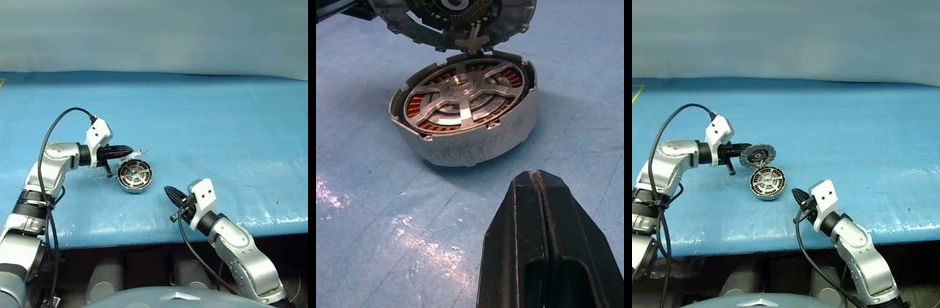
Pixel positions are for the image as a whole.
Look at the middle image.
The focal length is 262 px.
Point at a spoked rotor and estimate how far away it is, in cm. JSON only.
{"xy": [462, 90], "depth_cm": 17.6}
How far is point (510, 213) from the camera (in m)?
0.072
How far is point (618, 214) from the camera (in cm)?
12.9
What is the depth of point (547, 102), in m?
0.201
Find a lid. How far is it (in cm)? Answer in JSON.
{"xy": [453, 8], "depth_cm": 17.8}
